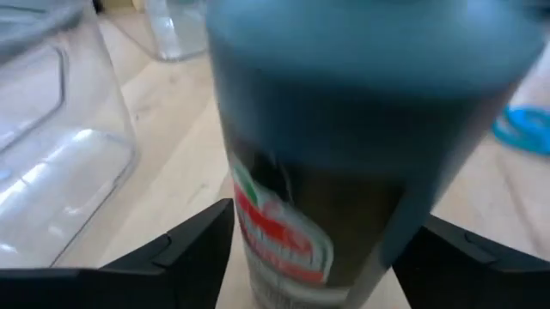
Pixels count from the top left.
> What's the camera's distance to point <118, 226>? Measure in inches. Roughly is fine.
7 in
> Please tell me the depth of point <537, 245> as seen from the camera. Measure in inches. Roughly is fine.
6 in
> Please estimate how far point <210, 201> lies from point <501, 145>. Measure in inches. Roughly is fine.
9 in
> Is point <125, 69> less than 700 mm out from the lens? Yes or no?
yes
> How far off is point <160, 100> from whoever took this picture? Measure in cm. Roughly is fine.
25 cm
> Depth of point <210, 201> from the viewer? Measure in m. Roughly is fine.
0.18 m
